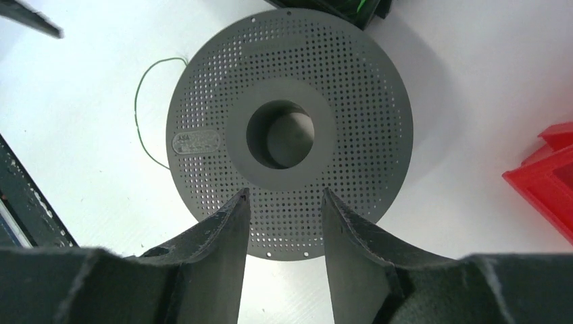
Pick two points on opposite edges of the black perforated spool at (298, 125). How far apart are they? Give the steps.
Real size ≈ 19.5 cm
Edge pixels: (182, 197), (394, 67)
Size in pixels = √((394 − 182)² + (197 − 67)²) = 249 px
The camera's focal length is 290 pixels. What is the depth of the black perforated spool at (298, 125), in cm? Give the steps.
Depth = focal length × real size / size in pixels = 290 × 19.5 / 249 = 22.7 cm
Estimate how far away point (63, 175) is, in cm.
34.9
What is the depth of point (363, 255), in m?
0.070
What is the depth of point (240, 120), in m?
0.234
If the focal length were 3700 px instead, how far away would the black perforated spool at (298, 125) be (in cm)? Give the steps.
Depth = focal length × real size / size in pixels = 3700 × 19.5 / 249 = 289.8 cm
